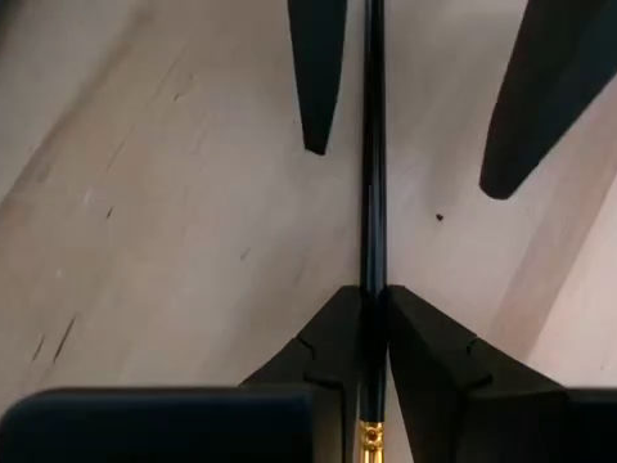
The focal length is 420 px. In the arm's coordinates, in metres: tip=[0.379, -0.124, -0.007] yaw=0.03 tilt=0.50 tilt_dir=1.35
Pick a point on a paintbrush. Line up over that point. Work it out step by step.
Paintbrush: at (372, 154)
Where the gripper would land: (374, 307)
Offset right in the picture: about -0.002 m
Offset up in the picture: about 0.039 m
Picture right, in the arm's axes = (cos(yaw), sin(yaw)) = (cos(0.03), sin(0.03)) = (1.000, 0.030)
Picture up, in the arm's axes = (-sin(yaw), cos(yaw)) = (-0.030, 1.000)
Move = offset right * picture right + offset up * picture up = -0.002 * (1.000, 0.030) + 0.039 * (-0.030, 1.000) = (-0.003, 0.039) m
Target = tip + move = (0.379, -0.124) + (-0.003, 0.039) = (0.376, -0.085) m
Distance to move = sqrt((-0.003)^2 + 0.039^2) = 0.039 m
Lined up to begin with (within 0.02 m)? 0.039 >= 0.02, so no
